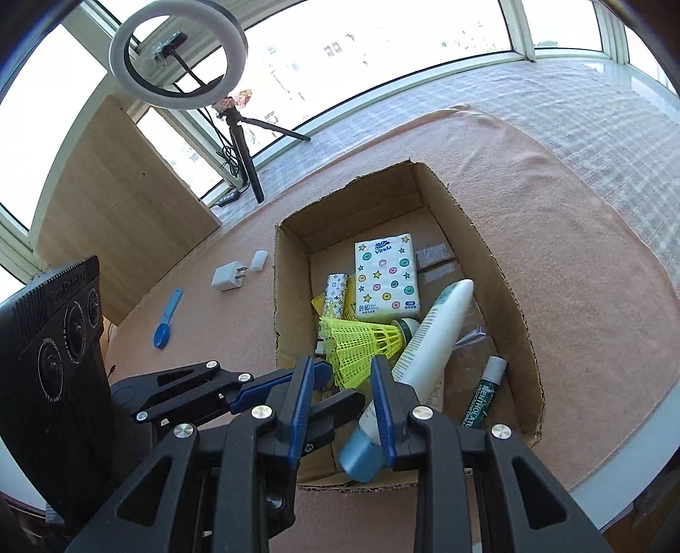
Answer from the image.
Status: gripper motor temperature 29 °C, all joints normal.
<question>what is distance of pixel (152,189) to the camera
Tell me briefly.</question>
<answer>Approximately 40.2 cm.</answer>
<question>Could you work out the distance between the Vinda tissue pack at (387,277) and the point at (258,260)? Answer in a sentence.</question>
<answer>It's about 21.1 cm.</answer>
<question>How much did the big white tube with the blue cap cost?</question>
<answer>Can't tell from the photo.</answer>
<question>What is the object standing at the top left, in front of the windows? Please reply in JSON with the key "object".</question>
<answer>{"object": "ring light on a tripod"}</answer>
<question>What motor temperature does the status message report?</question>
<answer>29 °C</answer>
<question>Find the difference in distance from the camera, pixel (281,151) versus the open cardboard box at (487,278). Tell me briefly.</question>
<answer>Roughly 36.2 cm farther from the camera.</answer>
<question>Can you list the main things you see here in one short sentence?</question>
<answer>I see a cardboard box holding a tissue pack, a yellow shuttlecock and tubes, with a ring light, a white plug and a blue spoon-like item around it.</answer>
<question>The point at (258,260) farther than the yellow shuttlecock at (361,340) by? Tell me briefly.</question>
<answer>Around 17.4 cm, I think.</answer>
